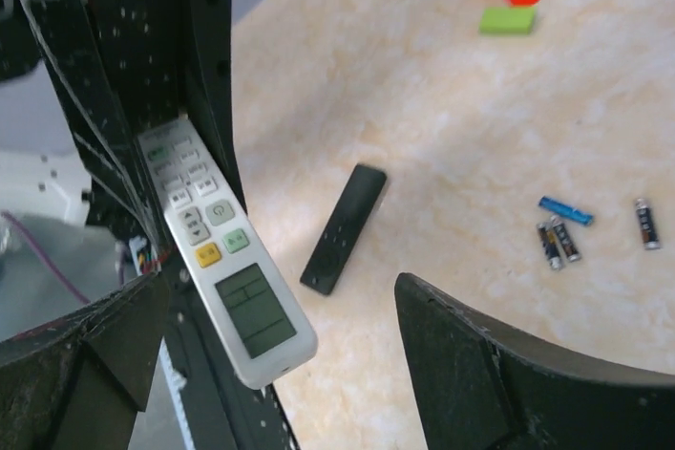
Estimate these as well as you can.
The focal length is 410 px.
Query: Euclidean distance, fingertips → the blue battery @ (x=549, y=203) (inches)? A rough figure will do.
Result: 13
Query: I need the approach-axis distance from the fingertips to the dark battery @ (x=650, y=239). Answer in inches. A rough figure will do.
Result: 5
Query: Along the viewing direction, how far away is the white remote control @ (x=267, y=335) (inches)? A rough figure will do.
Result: 7
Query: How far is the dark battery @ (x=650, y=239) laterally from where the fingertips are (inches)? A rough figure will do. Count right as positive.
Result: +12
